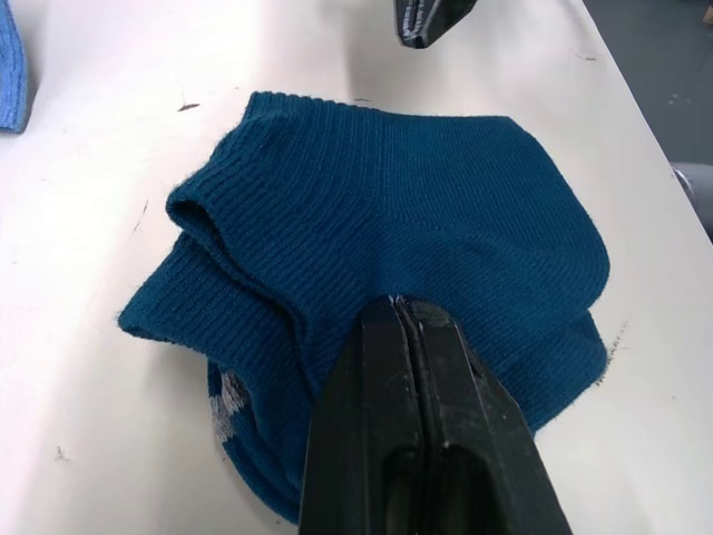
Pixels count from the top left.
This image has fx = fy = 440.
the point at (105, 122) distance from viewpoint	14.3cm
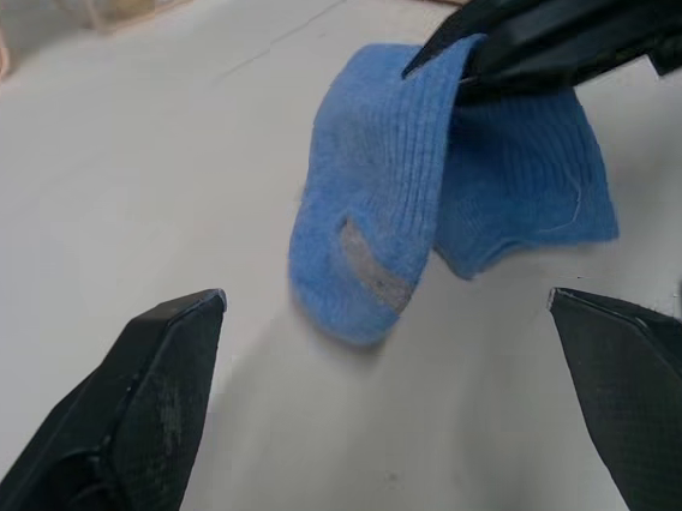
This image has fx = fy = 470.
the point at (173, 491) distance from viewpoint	7.2cm
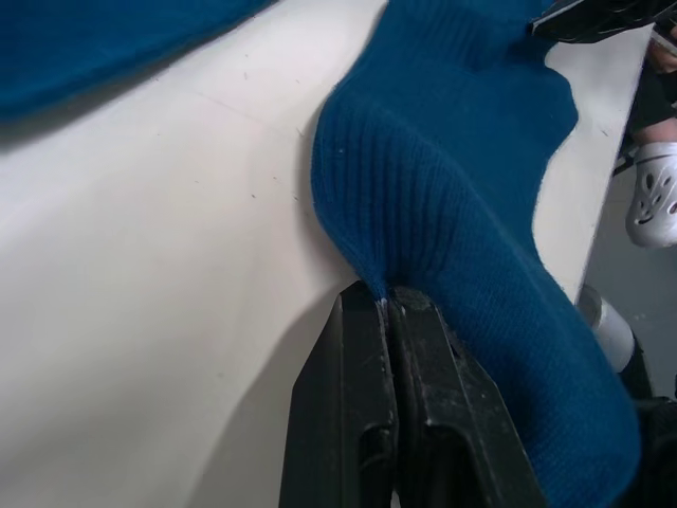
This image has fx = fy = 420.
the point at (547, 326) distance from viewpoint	8.8cm
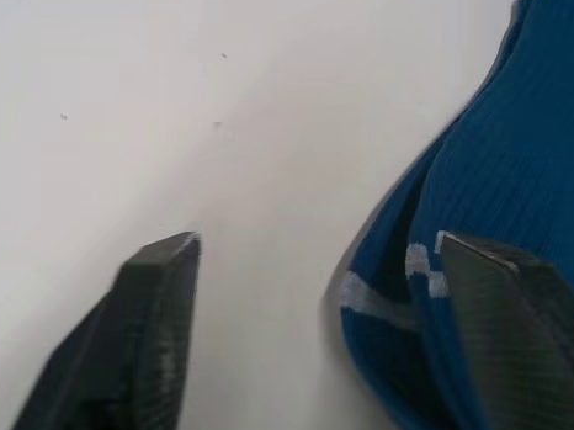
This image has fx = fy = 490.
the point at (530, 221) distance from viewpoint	12.4cm
